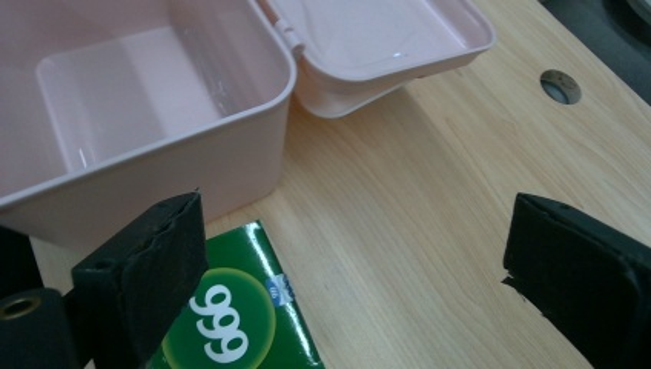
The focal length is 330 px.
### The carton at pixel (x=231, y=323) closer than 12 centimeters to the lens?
No.

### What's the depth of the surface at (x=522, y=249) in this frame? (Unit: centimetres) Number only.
8.3

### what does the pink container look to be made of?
It looks like plastic.

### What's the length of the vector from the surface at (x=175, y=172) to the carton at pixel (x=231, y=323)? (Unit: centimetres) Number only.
8.0

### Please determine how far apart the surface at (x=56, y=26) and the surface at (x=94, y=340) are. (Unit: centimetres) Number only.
33.2

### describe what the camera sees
A pink plastic bin with its lid open sits on a light wood-grain table next to a green box marked 999, with dark gripper fingers on either side of the view.

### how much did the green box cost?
Can't tell from the photo.

